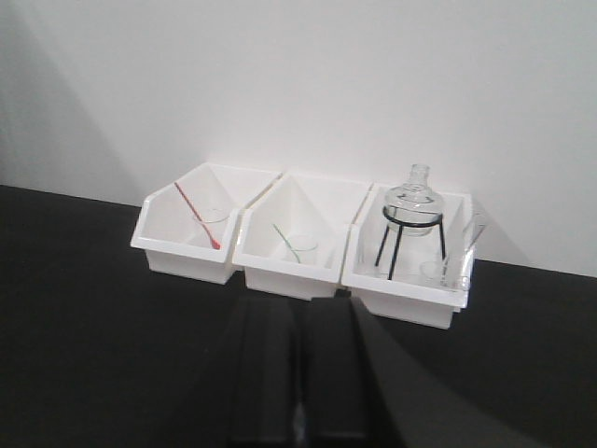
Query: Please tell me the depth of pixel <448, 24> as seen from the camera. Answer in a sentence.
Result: Its depth is about 641 millimetres.
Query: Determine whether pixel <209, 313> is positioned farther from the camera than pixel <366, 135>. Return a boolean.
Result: false
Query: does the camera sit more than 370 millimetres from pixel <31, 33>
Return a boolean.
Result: true
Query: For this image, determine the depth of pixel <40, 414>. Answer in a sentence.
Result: It's 455 millimetres away.
